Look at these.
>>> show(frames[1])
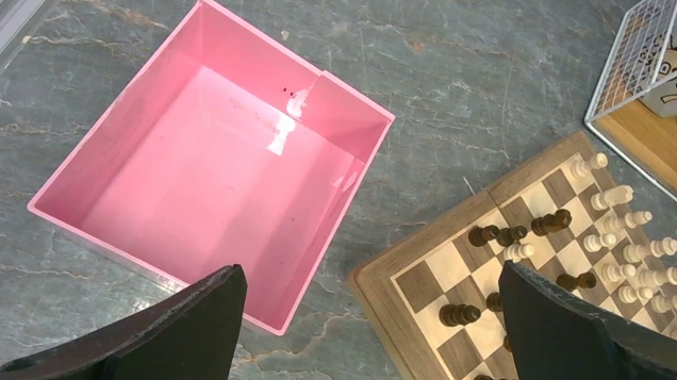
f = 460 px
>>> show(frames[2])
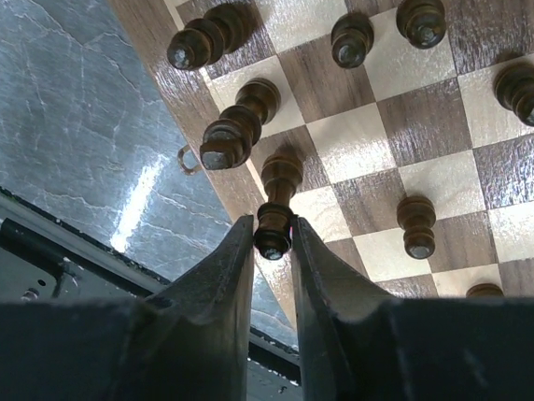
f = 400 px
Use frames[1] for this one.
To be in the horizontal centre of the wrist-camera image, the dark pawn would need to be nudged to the left.
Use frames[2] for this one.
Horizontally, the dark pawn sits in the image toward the right.
